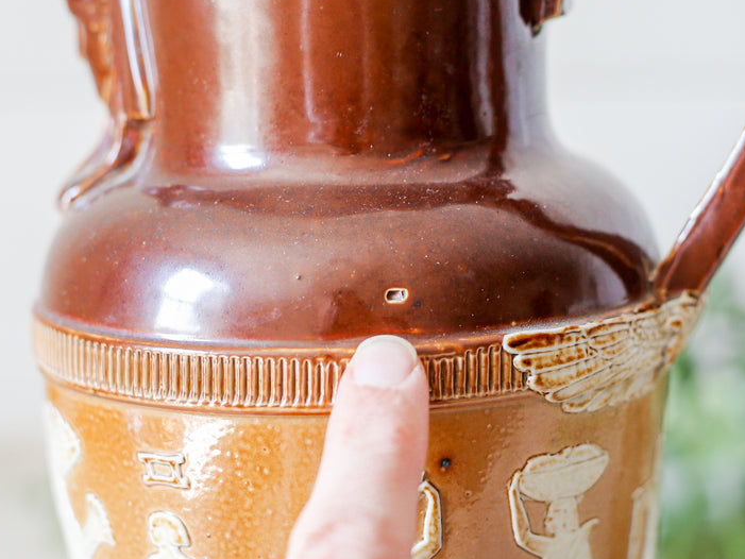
Report the longest visible dimension of the ribbed band on pitcher at pixel (449, 366).
A. 114mm B. 75mm
A

